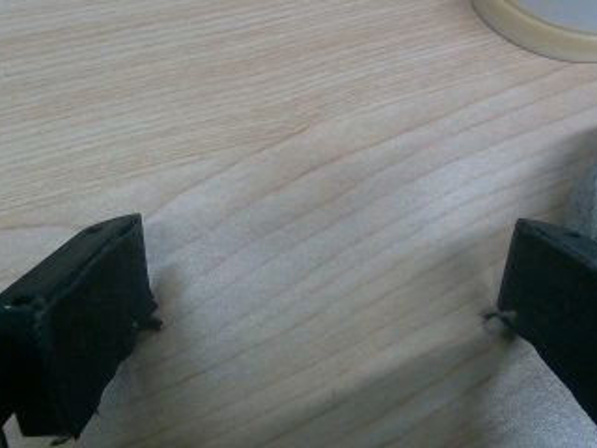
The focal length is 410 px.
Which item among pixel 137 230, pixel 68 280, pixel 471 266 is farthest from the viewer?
pixel 471 266

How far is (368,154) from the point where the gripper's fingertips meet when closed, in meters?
0.031

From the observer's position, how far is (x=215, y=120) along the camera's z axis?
12.1cm

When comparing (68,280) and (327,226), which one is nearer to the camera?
(68,280)

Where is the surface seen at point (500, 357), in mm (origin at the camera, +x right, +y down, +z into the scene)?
(47, 31, 95)

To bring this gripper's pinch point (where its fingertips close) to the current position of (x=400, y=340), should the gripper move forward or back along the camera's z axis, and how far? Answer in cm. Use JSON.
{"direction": "back", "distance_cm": 1.8}

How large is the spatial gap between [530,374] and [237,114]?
0.103 m

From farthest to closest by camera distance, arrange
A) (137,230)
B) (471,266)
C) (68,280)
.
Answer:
(471,266)
(137,230)
(68,280)

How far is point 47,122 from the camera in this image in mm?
119

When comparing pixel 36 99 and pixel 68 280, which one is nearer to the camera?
pixel 68 280

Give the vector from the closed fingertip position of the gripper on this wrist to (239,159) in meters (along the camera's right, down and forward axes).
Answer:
(-0.023, -0.026, 0.002)

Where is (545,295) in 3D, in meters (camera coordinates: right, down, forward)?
(0.048, 0.014, 0.079)

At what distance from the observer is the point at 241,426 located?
0.087 m

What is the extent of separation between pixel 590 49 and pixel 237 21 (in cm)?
11.6

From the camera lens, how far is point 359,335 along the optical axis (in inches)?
3.79

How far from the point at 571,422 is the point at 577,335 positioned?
1.22 inches

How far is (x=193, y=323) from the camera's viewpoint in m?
0.096

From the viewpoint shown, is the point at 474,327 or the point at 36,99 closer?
the point at 474,327

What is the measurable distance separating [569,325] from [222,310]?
71mm

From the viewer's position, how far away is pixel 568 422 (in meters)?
0.090

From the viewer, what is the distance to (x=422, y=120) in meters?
0.124

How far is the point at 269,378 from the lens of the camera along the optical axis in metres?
0.091

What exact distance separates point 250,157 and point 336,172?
0.082 feet

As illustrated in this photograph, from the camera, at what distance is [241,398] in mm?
89

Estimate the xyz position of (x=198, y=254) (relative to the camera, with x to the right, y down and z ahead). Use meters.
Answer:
(-0.026, 0.008, 0.103)

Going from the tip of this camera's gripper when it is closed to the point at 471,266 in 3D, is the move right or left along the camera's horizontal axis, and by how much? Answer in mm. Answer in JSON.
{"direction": "right", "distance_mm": 38}

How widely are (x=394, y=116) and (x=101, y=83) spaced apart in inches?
3.64
